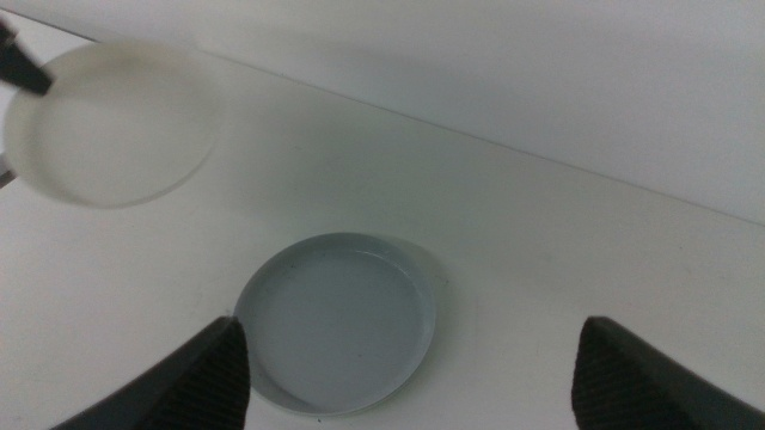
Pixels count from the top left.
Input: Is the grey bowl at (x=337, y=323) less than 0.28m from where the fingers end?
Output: no
